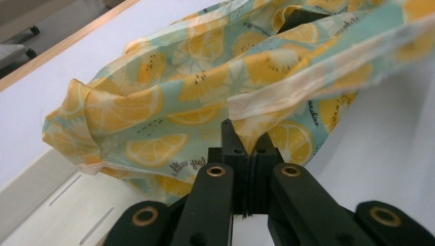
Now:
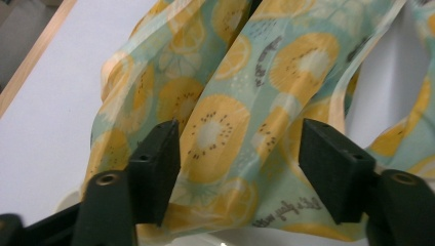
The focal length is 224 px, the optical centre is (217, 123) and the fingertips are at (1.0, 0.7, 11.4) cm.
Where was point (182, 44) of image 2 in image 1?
[199, 52]
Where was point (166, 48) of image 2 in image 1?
[181, 47]
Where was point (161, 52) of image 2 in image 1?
[175, 48]
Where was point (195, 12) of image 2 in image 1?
[213, 29]
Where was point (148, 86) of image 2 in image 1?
[157, 70]
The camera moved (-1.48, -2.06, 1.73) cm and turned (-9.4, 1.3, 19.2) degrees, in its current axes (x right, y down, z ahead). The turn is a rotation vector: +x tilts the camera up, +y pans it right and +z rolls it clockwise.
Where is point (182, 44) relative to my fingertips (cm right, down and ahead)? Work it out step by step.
Same point in image 1: (199, 52)
Lens distortion: small
With the camera's turn undone = (199, 52) rotated by (9.4, -1.3, -19.2) degrees = (162, 21)
Parallax in y = 21 - 44 = -23 px
Pixels from centre = 21 - 123 = -102 px
Depth = (focal length × move down - pixels from centre × move ahead) / parallax = (224 × (-2.06) - (-102) × 1.73) / (-23) = (-461.44 - (-176.46)) / (-23) = -284.98 / (-23) = 12.4 cm
Right of the camera = (x - centre x) × depth / focal length = (182 - 217) × 12.4 / 224 = -1.9 cm
Down from the camera = (y - centre y) × depth / focal length = (44 - 123) × 12.4 / 224 = -4.4 cm
From the fingertips = (right, down, depth) - fingertips = (-1.9, -4.4, 12.4) - (1.0, 0.7, 11.4) = (-2.9, -5.1, 1.0) cm
Between the fingers? no
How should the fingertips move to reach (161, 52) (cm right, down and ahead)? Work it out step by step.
Same point in image 1: (175, 48)
Lens distortion: small
With the camera's turn undone = (175, 48) rotated by (9.4, -1.3, -19.2) degrees = (136, 25)
Parallax in y = 25 - 52 = -27 px
Pixels from centre = 25 - 123 = -98 px
Depth = (focal length × move down - pixels from centre × move ahead) / parallax = (224 × (-2.06) - (-98) × 1.73) / (-27) = (-461.44 - (-169.54)) / (-27) = -291.9 / (-27) = 10.8 cm
Right of the camera = (x - centre x) × depth / focal length = (161 - 217) × 10.8 / 224 = -2.7 cm
Down from the camera = (y - centre y) × depth / focal length = (52 - 123) × 10.8 / 224 = -3.4 cm
From the fingertips = (right, down, depth) - fingertips = (-2.7, -3.4, 10.8) - (1.0, 0.7, 11.4) = (-3.7, -4.1, -0.6) cm
Between the fingers? no
